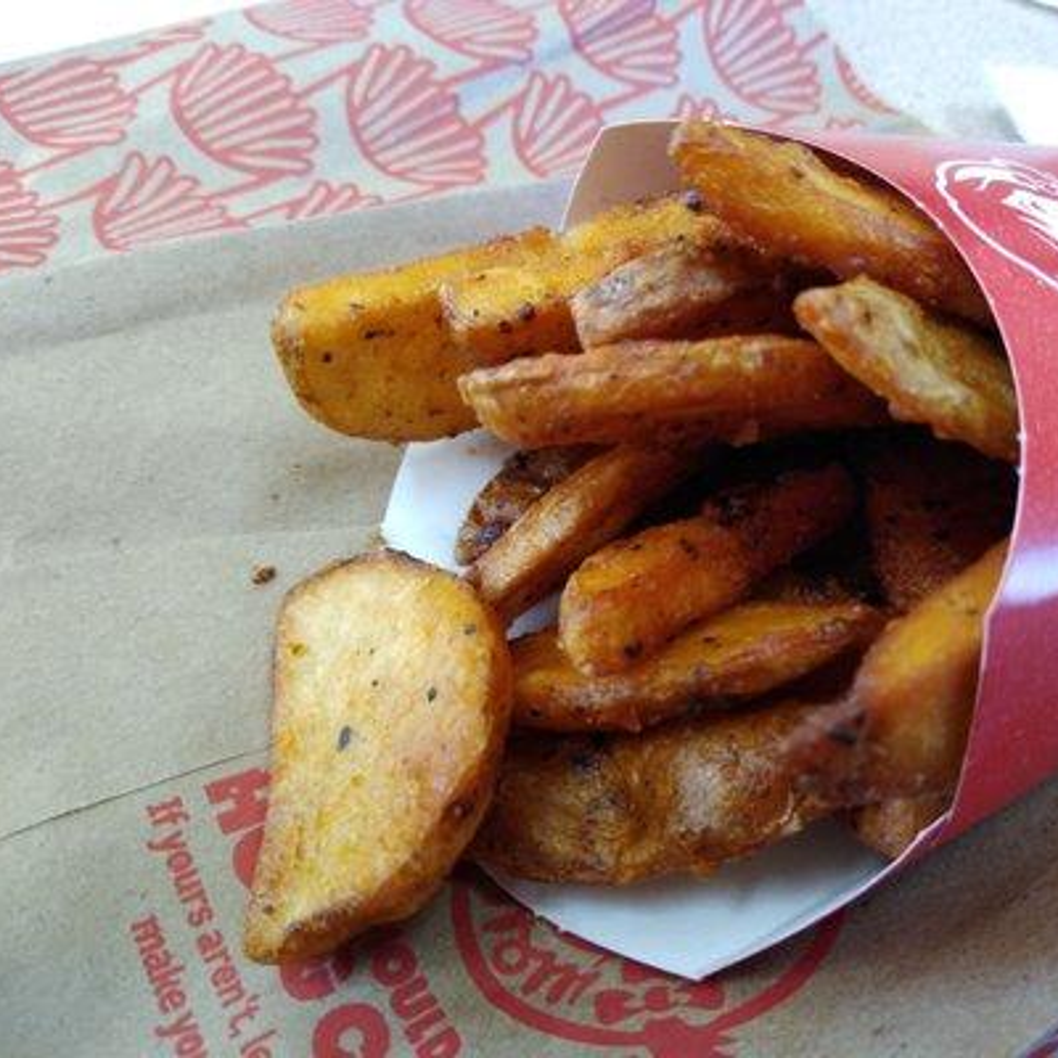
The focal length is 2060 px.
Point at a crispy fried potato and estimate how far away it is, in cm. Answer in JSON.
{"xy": [453, 321], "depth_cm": 28.4}
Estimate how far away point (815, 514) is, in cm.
28.0
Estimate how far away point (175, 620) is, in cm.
32.0
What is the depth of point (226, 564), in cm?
33.1
